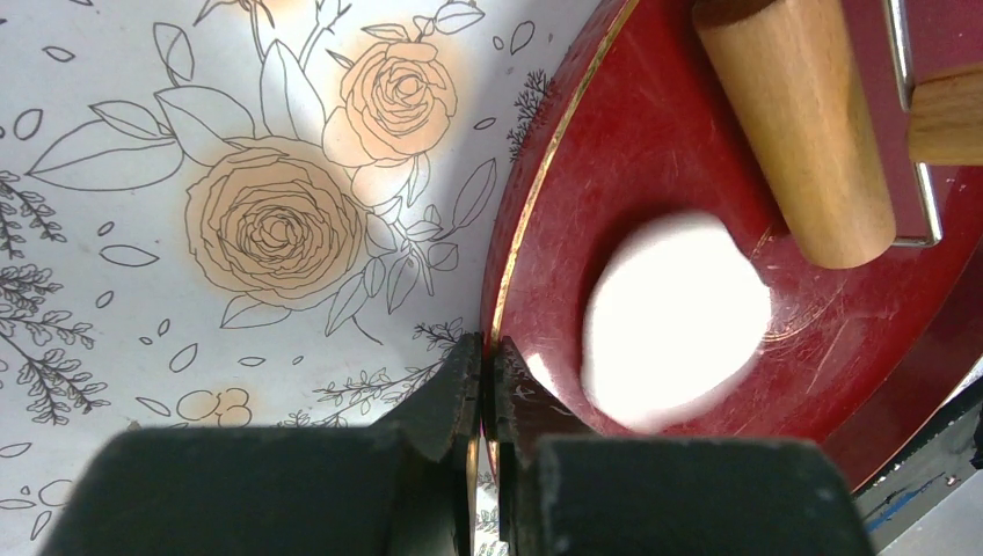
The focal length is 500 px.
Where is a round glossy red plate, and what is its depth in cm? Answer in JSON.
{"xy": [636, 153], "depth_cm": 14.4}
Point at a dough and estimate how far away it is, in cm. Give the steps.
Location: (677, 317)
Opposite edges: (609, 415), (731, 239)
Span in pixels = √((731 - 609)² + (415 - 239)²) = 214 px
Real span ≈ 7.3 cm
Distance from the camera = focal length · real span / span in pixels = 500 · 7.3 / 214 = 17.1 cm
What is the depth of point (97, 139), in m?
0.095
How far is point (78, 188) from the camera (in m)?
0.097
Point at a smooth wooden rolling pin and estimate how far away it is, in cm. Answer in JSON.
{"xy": [776, 41], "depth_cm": 11.9}
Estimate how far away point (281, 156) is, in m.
0.110
